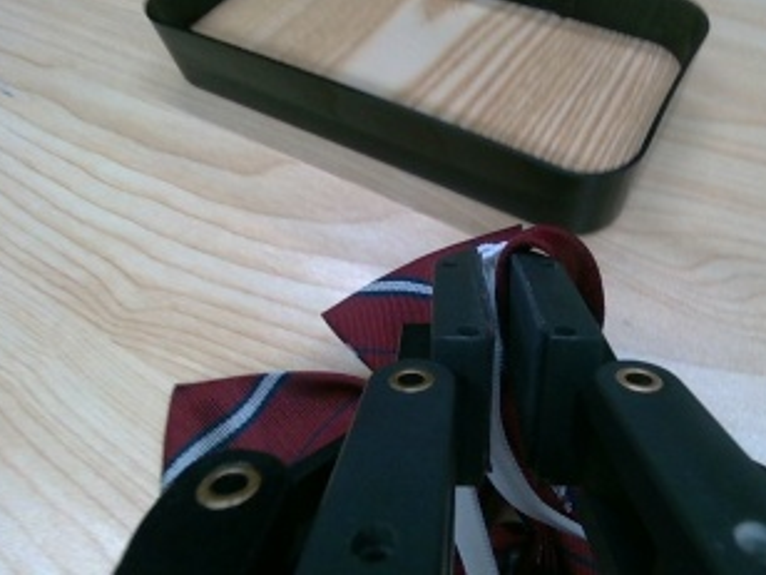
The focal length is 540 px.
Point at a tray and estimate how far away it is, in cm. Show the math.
Position in the image: (526, 133)
Endpoints: (148, 11), (659, 119)
Span in pixels = √((659 - 148)² + (119 - 11)²) = 522 px
True span ≈ 20.0 cm
Depth = focal length · true span / span in pixels = 540 · 20.0 / 522 = 20.7 cm
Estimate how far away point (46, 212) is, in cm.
19.5
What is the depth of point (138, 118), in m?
0.22
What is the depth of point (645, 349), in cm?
15.5
